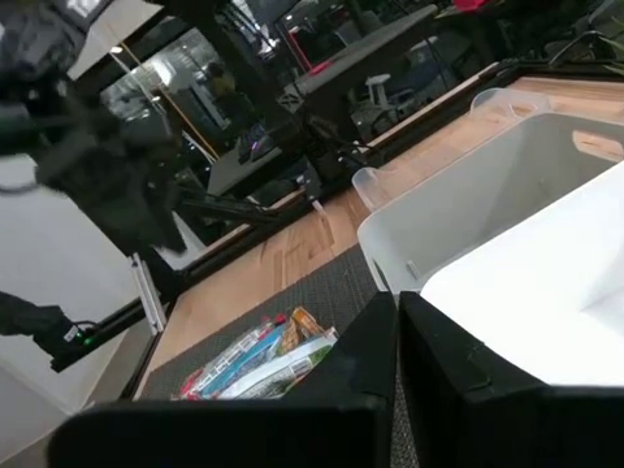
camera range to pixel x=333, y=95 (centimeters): 110.5
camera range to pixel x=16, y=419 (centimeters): 249.2
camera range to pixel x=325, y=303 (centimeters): 47.1
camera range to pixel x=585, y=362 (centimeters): 23.5
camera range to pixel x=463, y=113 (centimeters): 73.4
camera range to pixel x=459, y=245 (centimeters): 39.8
